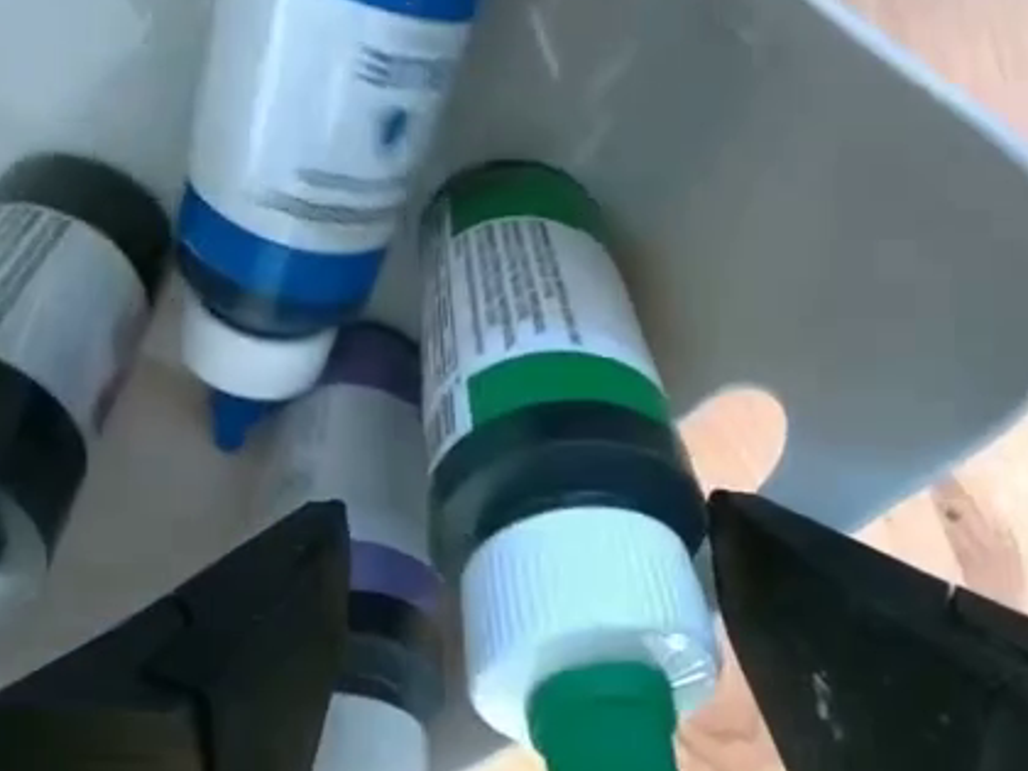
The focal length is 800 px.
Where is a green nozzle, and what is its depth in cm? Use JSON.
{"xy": [600, 713], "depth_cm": 7.1}
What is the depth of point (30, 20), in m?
0.138
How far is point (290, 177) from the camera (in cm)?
10.9
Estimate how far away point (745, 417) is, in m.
0.176
